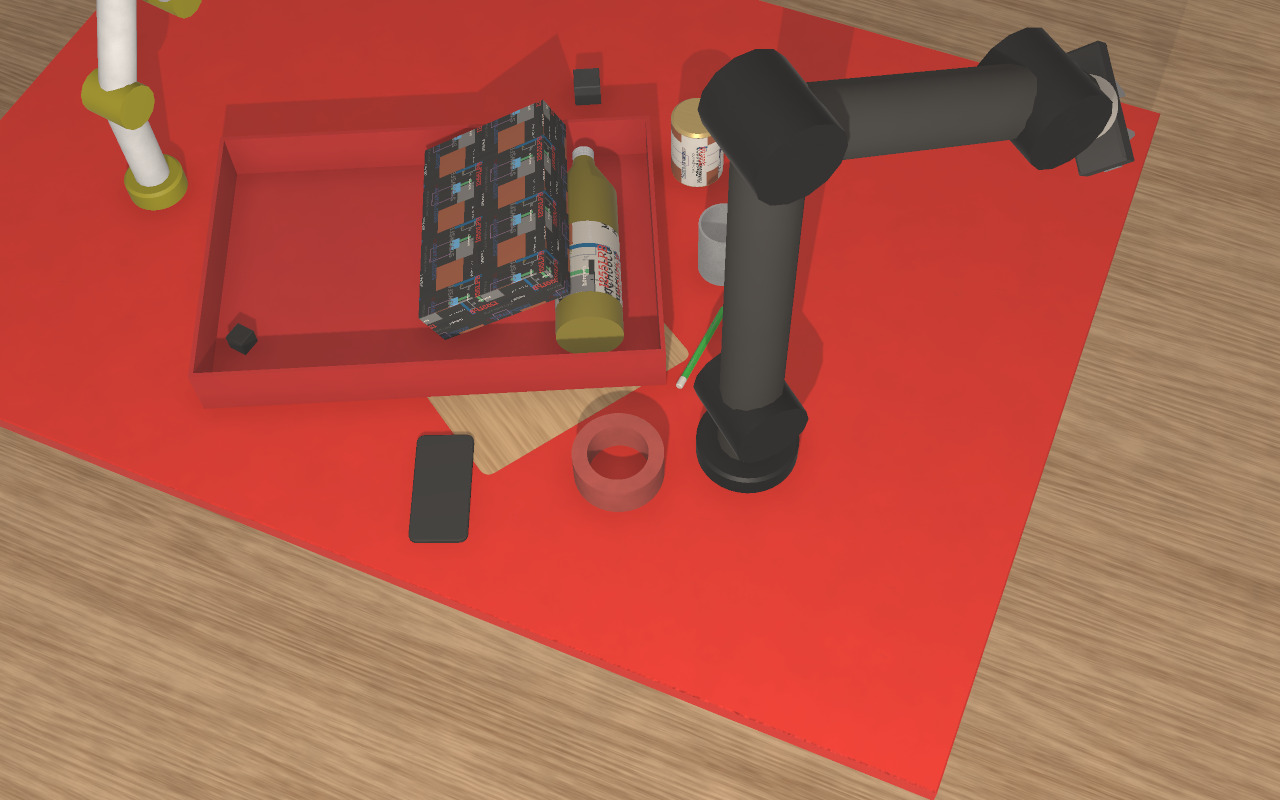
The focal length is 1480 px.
distance camera to the can near column 693, row 147 (m) ... 2.02
the cube near column 241, row 339 depth from viewpoint (m) ... 1.94
the spot at column 141, row 172 observed depth (m) ... 2.05
d(the spot at column 50, row 50, the spot at column 141, row 172) (m) ... 1.29
closer to camera (the block near column 587, row 86 vs the spot at column 431, row 474) ... spot at column 431, row 474
farther from viewpoint the spot at column 843, row 166 vs the spot at column 50, row 50 ... spot at column 50, row 50
est. distance the can near column 693, row 147 to the block near column 587, row 86 (m) ... 0.23
depth of the spot at column 141, row 244 (m) ... 2.07
